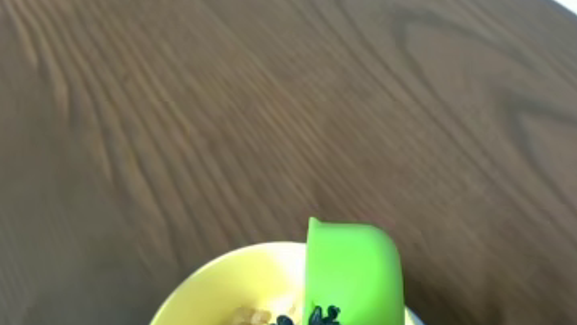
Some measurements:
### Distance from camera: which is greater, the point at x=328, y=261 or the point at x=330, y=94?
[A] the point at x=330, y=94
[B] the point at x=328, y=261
A

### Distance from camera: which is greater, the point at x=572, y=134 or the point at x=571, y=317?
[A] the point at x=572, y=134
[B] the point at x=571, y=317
A

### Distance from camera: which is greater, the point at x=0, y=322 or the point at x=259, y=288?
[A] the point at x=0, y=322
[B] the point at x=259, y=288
A

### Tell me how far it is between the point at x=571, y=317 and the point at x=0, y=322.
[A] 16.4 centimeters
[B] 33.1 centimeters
B

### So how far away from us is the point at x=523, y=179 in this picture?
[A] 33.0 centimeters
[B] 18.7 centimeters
A

